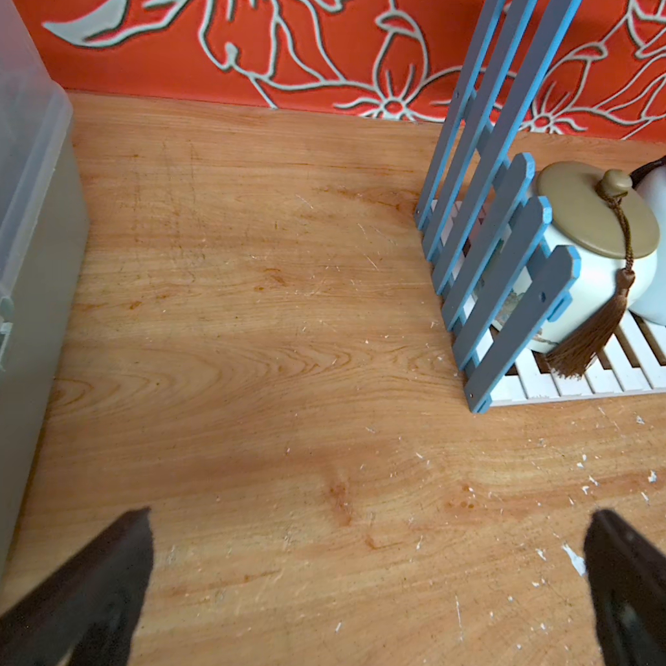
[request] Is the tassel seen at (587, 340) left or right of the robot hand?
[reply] right
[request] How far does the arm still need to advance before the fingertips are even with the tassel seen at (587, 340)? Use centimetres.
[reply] 20.9 cm
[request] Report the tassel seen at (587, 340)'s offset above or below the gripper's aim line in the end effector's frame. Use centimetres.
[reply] down: 9.4 cm
